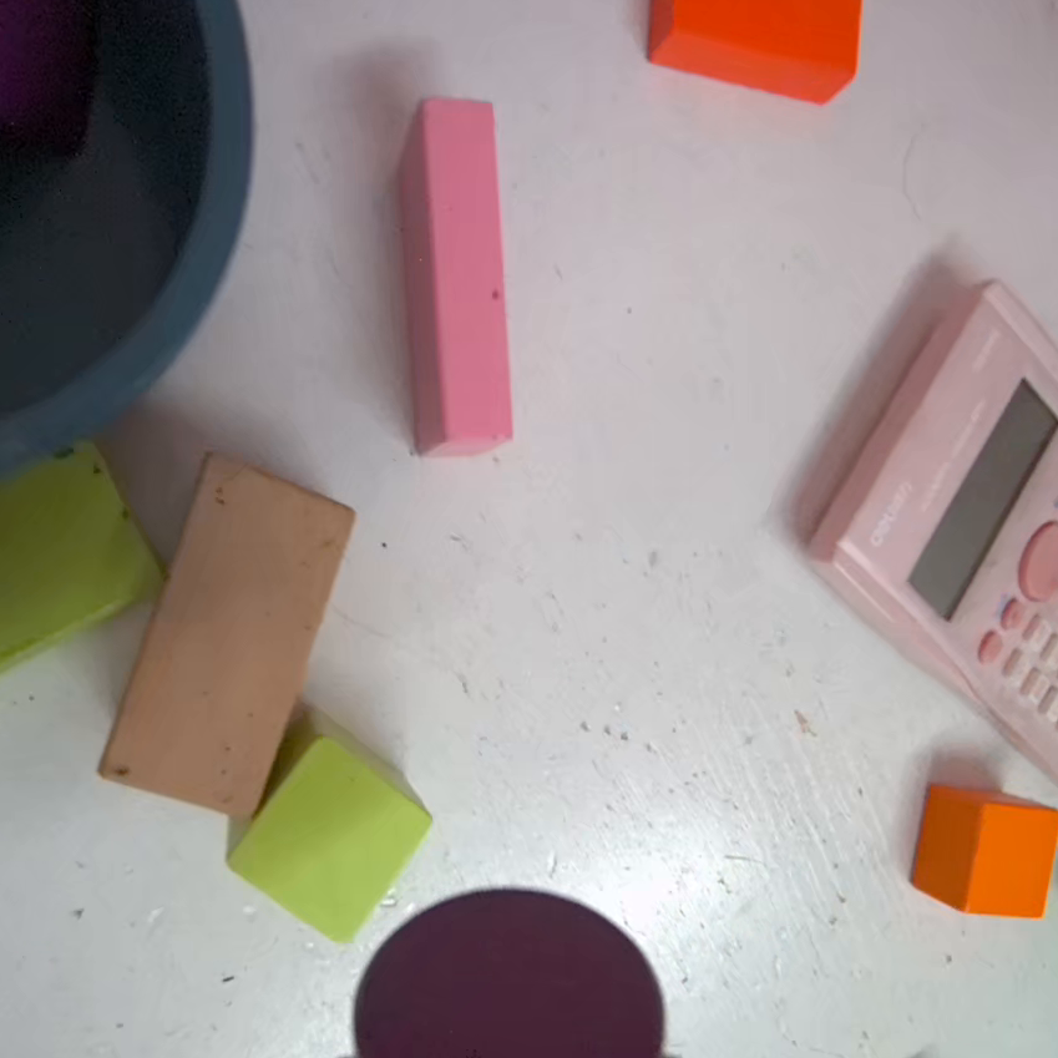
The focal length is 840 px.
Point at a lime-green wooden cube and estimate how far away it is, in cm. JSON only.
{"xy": [333, 830], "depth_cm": 16.1}
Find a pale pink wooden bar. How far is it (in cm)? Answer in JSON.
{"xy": [457, 282], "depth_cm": 16.1}
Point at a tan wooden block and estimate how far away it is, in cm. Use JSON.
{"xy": [227, 636], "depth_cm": 15.2}
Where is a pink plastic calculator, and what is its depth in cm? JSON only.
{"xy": [1032, 552], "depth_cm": 22.1}
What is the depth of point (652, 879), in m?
0.215
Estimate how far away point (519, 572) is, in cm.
19.7
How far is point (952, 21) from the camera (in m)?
0.217
